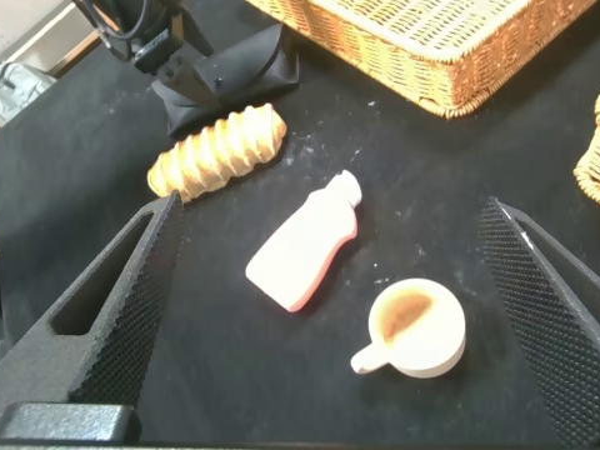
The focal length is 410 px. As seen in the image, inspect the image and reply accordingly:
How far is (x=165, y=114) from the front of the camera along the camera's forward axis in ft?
1.650

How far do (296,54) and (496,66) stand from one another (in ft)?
0.732

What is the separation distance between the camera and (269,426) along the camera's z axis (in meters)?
0.280

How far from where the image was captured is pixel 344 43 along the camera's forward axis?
15.80 inches

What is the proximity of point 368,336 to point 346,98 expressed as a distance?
236mm

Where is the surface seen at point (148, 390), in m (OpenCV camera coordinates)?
(-0.124, 0.135, 0.328)

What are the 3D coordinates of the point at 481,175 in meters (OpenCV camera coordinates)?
(0.139, -0.038, 0.310)

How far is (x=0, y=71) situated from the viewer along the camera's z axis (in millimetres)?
1702

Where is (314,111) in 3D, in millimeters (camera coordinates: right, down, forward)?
(15, -114, 410)

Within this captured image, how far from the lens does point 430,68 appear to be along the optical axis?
1.027ft

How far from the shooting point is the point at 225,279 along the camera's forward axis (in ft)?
1.161

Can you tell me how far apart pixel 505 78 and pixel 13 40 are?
8.910ft

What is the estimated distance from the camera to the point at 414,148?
345mm

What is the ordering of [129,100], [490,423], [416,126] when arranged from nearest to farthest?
[490,423] < [416,126] < [129,100]

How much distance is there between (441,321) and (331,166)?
180 mm

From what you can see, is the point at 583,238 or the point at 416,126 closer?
the point at 583,238

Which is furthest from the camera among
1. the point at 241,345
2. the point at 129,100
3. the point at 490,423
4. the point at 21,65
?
the point at 21,65

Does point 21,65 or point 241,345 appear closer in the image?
point 241,345

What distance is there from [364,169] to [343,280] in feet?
0.336

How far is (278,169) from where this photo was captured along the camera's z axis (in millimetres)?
391

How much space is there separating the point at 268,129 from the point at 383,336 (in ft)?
0.714

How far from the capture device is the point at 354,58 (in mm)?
408
